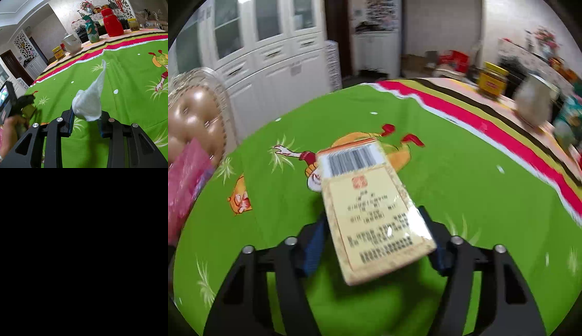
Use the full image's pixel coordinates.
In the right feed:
I'm wondering whether the yellow barcoded carton at (372, 204) is less wide than 1 in. Nope
